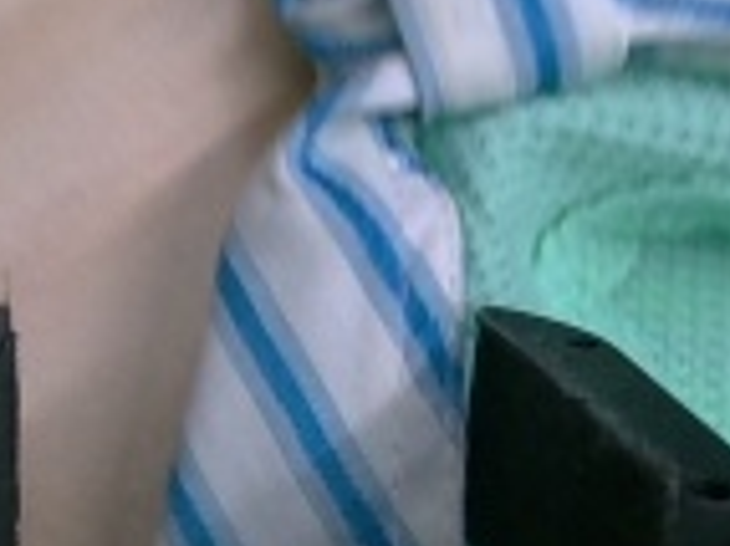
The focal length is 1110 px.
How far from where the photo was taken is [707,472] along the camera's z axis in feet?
0.247

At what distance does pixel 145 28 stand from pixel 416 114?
0.134 feet

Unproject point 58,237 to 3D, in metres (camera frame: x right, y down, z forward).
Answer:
(-0.035, -0.004, 0.122)

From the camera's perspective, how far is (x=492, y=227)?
109mm

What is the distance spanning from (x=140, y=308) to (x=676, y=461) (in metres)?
0.064

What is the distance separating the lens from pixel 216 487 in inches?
3.67

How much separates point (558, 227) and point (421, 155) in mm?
16

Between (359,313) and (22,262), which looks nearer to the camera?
(359,313)

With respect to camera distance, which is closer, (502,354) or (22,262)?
(502,354)

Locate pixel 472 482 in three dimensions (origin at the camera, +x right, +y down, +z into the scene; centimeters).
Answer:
(0.9, 1.8, 9.7)

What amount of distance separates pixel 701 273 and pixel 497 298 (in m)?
0.028

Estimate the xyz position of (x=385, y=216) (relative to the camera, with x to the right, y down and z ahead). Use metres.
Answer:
(0.001, -0.005, 0.101)

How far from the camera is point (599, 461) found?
81 mm

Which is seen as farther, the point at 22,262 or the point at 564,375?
the point at 22,262

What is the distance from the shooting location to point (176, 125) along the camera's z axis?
132 millimetres

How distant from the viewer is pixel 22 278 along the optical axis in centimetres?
11.9

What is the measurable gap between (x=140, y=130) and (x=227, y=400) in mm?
47

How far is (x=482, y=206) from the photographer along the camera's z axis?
4.32 inches

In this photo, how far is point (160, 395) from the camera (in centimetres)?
11.9

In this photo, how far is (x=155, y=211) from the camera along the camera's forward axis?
127 millimetres
